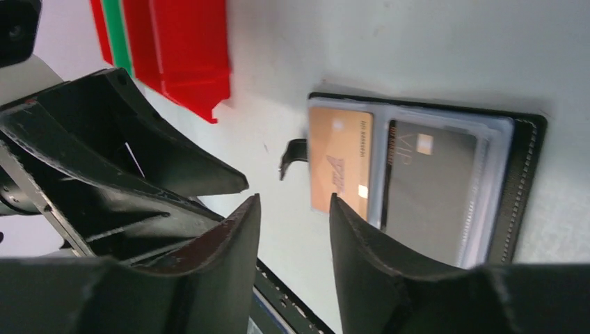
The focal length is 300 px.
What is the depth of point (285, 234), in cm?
33.7
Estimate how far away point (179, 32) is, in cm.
29.0
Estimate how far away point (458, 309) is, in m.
0.04
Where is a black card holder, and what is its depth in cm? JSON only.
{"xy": [527, 136], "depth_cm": 13.3}
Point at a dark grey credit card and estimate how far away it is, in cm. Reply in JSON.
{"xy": [431, 152], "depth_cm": 16.6}
